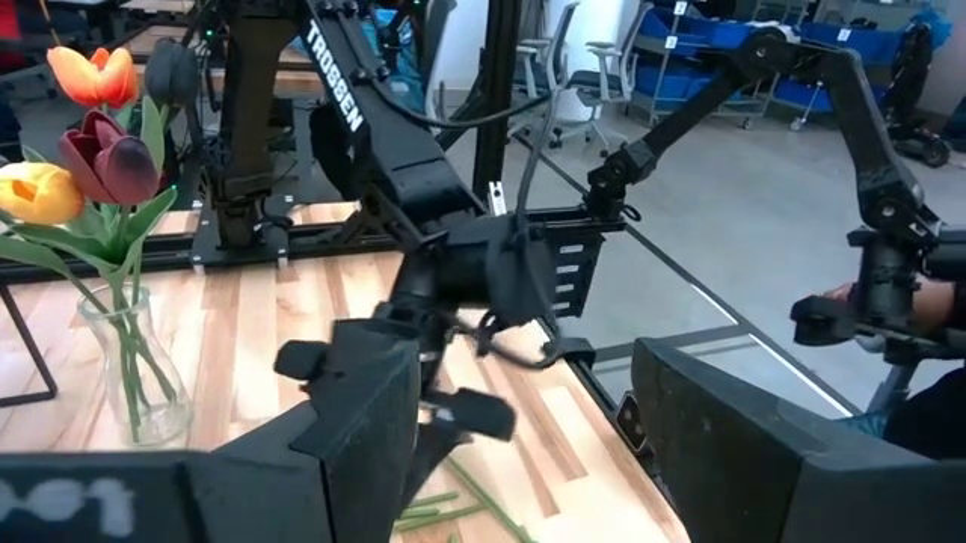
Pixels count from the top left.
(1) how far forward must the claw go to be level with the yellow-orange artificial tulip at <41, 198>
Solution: 12.5 centimeters
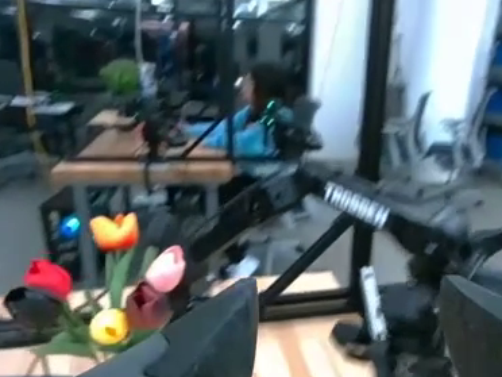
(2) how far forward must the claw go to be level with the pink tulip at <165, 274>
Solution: 27.8 centimeters
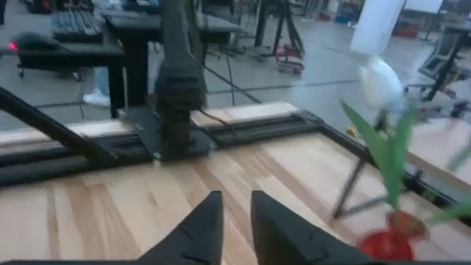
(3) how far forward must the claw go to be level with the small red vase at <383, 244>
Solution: 14.6 centimeters
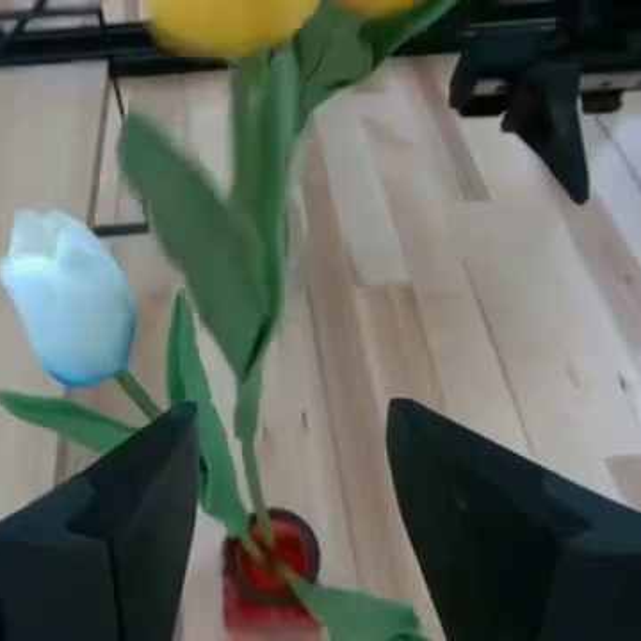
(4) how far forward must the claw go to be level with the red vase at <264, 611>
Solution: 12.8 centimeters
